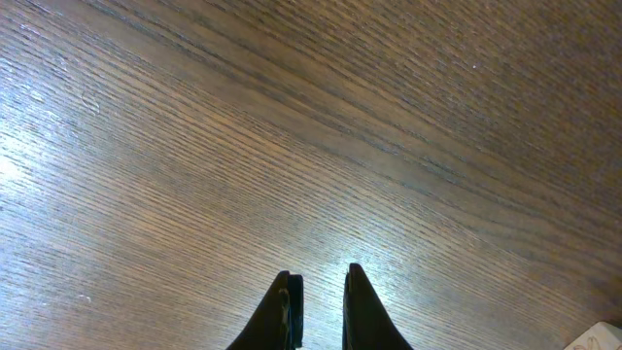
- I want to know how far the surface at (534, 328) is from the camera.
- Around 18.4 centimeters.
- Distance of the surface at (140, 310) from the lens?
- 16.4 centimeters, roughly.
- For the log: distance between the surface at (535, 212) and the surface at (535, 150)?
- Around 3.3 centimeters, point to point.
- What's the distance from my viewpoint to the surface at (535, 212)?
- 15.0 centimeters.
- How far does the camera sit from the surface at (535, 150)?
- 13.6 centimeters or so.
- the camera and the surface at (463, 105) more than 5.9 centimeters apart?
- Yes.
